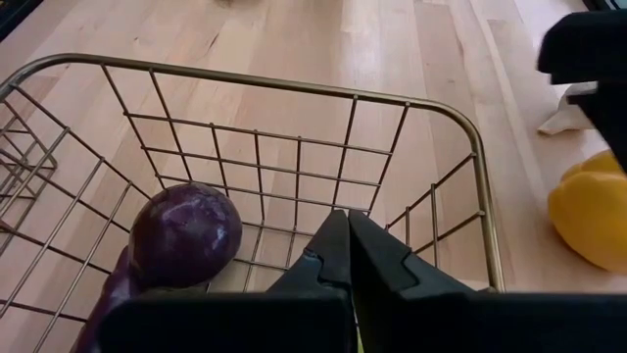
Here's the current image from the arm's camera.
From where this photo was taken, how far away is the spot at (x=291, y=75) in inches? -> 13.4 inches
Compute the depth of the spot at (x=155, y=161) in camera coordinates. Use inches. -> 10.8 inches
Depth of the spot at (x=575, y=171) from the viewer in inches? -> 9.4 inches
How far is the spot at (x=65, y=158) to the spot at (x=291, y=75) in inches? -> 8.8 inches
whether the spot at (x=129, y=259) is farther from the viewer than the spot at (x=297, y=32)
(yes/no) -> No
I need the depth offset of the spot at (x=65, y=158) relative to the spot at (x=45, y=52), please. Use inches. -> -3.0 inches
